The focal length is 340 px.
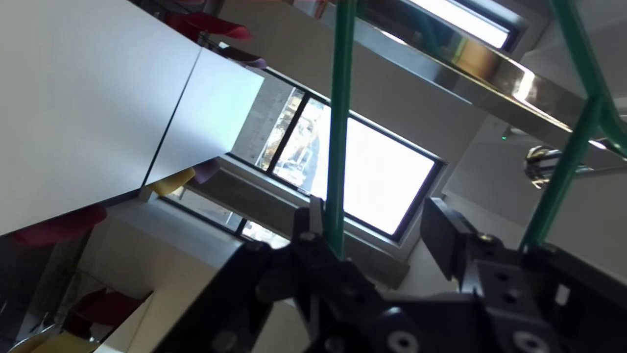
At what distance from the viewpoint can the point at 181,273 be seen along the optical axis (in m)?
3.028

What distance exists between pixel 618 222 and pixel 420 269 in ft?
7.261

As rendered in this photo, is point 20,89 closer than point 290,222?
Yes

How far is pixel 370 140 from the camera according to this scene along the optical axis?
11.826ft

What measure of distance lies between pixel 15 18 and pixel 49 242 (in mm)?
753

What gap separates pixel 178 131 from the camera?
178.9 centimetres

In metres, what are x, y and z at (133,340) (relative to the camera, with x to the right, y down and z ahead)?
(-1.625, 1.526, 3.124)

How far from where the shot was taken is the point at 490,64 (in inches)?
8.11

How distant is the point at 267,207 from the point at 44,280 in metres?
1.900

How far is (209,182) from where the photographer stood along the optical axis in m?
3.390

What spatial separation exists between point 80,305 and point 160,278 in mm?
668

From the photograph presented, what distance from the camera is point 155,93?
1381 millimetres

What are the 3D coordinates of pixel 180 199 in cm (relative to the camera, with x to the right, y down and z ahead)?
(-147.3, 27.4, 387.6)

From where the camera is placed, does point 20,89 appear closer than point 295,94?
Yes

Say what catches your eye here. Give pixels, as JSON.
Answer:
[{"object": "thin green hanger bar", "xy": [338, 146]}]

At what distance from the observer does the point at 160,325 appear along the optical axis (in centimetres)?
309.4

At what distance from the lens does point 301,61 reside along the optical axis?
338.1cm

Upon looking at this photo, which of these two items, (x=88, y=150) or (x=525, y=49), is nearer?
(x=88, y=150)
